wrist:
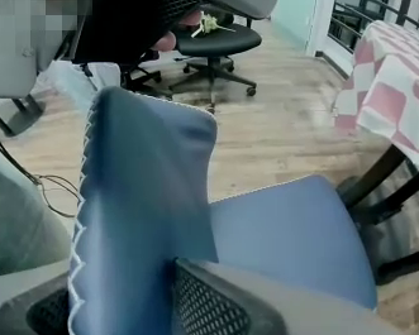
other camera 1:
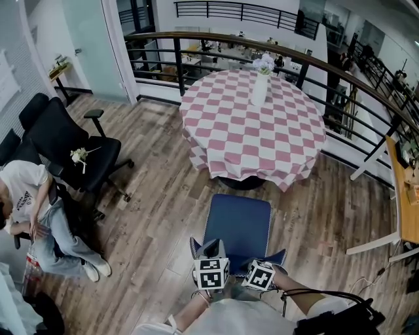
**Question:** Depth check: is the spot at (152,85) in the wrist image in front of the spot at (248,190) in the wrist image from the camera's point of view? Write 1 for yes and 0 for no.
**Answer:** 0

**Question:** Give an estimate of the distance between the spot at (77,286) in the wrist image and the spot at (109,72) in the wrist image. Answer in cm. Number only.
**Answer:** 106.1

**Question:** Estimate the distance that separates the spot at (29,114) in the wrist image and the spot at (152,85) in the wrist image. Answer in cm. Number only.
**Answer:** 132.0

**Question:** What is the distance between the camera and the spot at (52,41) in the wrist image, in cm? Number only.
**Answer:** 5.0

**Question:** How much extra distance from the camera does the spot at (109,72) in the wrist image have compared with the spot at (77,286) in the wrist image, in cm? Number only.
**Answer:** 78.0

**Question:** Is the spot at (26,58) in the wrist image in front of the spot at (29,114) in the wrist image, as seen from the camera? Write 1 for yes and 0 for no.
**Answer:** 1

